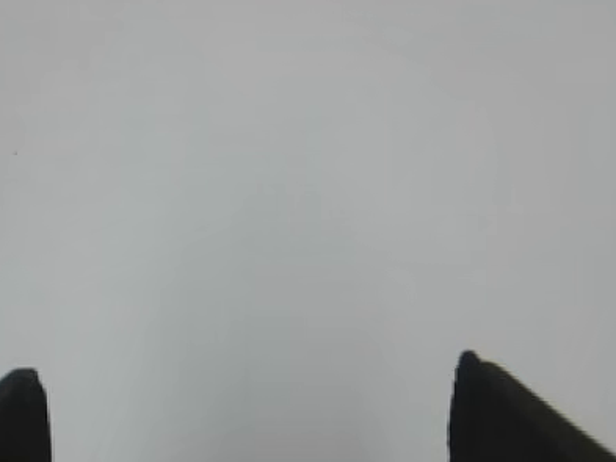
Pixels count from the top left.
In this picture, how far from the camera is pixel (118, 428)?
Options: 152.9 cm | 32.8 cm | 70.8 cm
32.8 cm
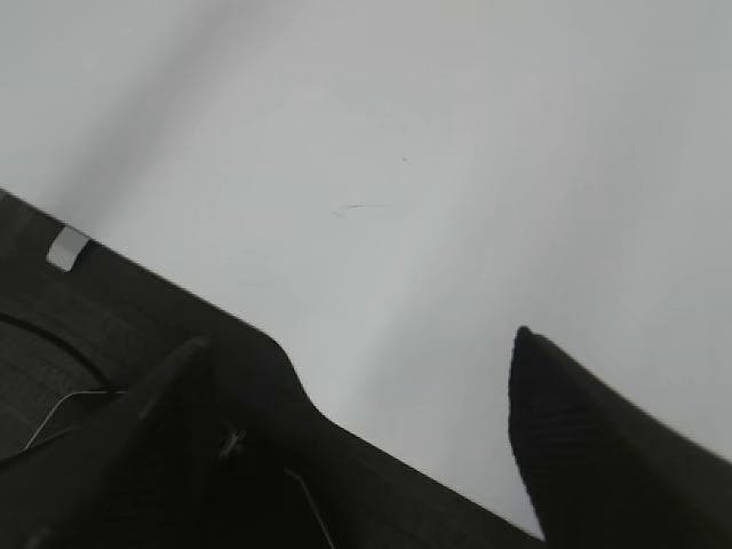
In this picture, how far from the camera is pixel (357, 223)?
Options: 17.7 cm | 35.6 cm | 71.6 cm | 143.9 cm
35.6 cm
